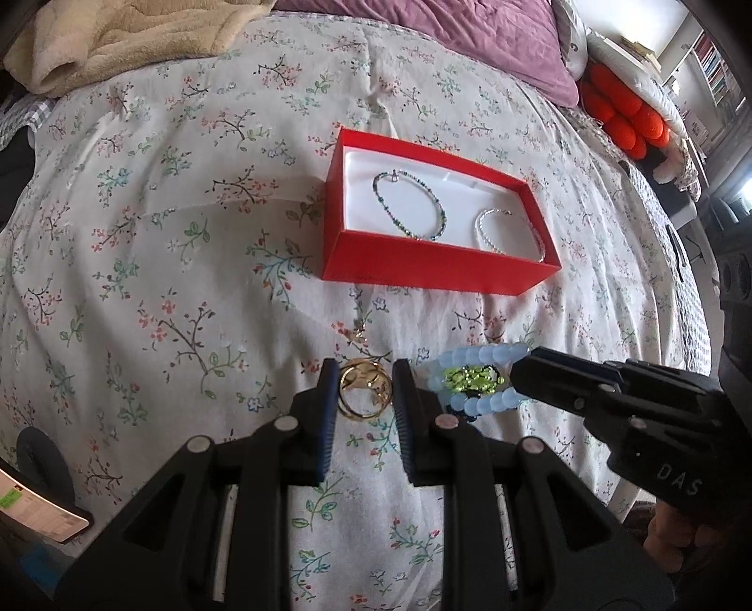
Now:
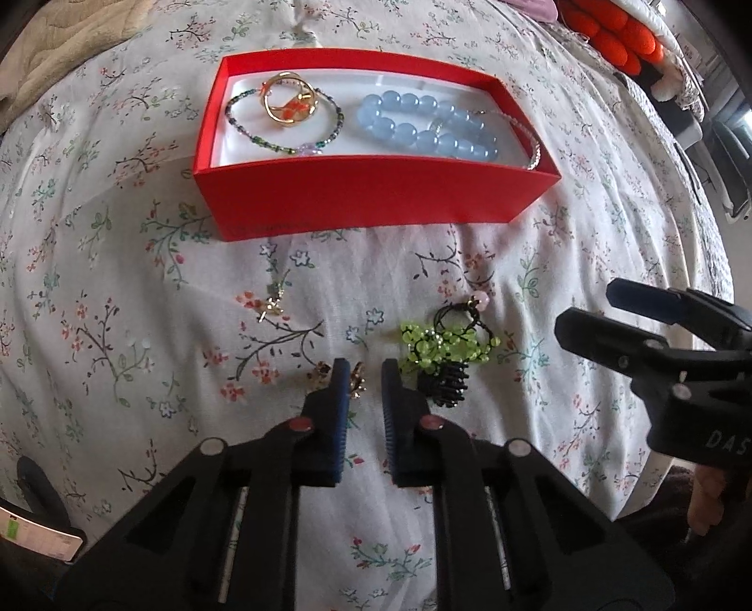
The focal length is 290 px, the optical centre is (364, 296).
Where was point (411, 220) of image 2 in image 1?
[454, 287]
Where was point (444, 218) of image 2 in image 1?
[475, 288]
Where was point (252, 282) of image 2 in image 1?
[343, 315]
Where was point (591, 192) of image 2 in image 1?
[582, 275]
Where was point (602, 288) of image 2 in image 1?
[582, 350]
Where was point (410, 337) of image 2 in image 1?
[447, 371]
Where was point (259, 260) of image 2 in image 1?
[348, 299]
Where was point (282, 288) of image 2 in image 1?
[365, 323]
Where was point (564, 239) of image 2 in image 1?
[556, 311]
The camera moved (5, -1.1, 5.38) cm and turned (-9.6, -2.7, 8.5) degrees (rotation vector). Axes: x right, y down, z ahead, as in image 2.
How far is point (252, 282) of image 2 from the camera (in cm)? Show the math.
In image 1: (343, 315)
Lens distortion: small
Corrected for the turn = (343, 315) rotated by (9.6, 2.7, -8.5) degrees = (356, 268)
Disparity in x = 356 - 252 = 104 px
Pixels from centre = 356 - 364 = -8 px
Depth = (focal length × move right - pixels from centre × move ahead) / disparity = (290 × 5 - (-8) × 5.38) / 104 = (1450 - (-43.04)) / 104 = 1493.04 / 104 = 14.4 cm
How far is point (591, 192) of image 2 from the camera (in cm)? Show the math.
In image 1: (582, 275)
Lens distortion: too large to triangulate
Depth ≈ 20.3 cm
